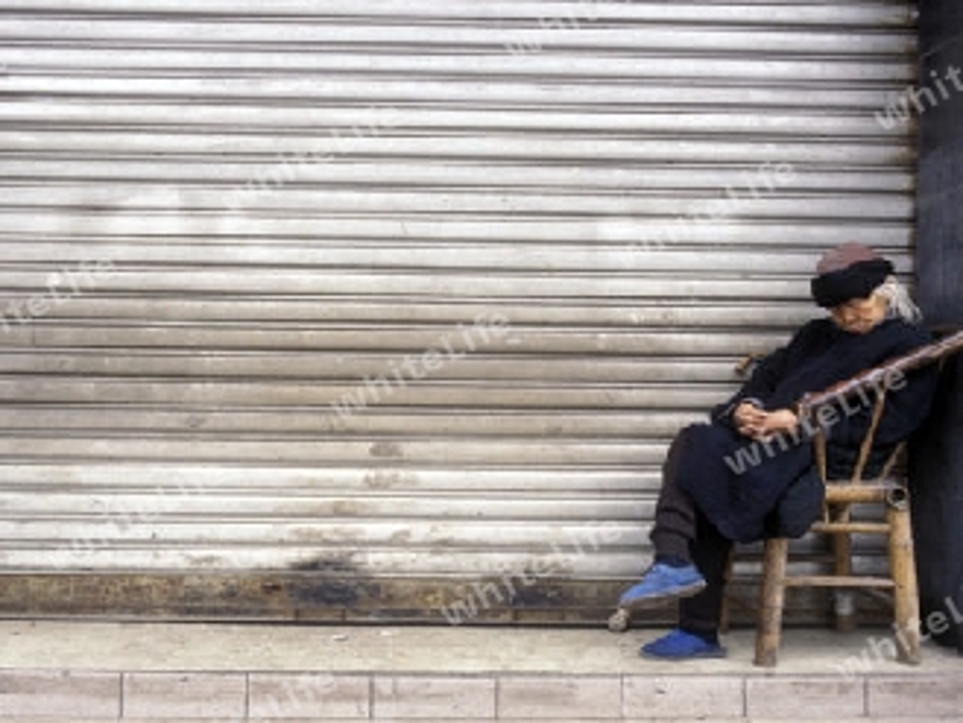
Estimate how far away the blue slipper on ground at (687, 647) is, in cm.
542.6
